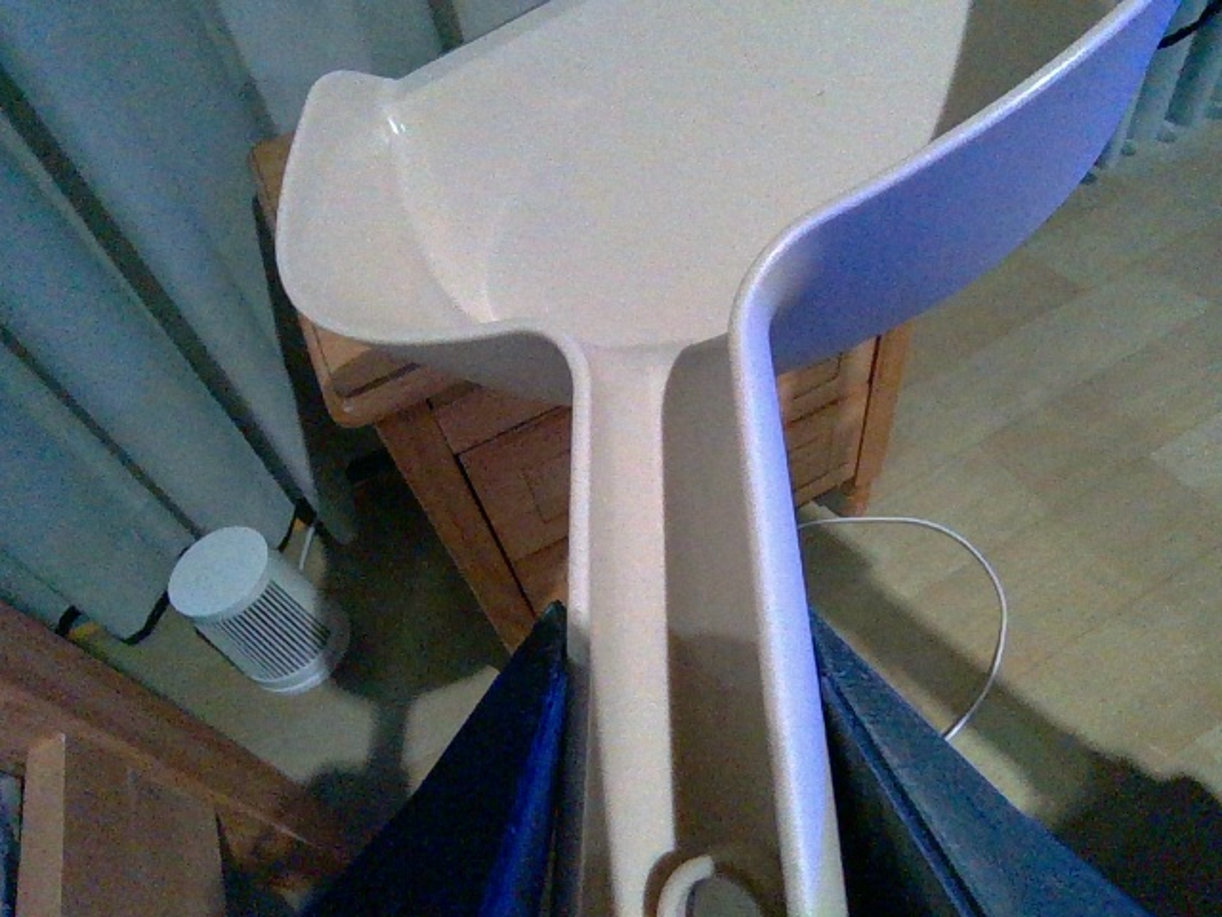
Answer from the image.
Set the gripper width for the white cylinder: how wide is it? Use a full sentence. The physical width of the white cylinder comes out to 109 millimeters.
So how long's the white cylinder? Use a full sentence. The actual length of the white cylinder is close to 206 millimeters.
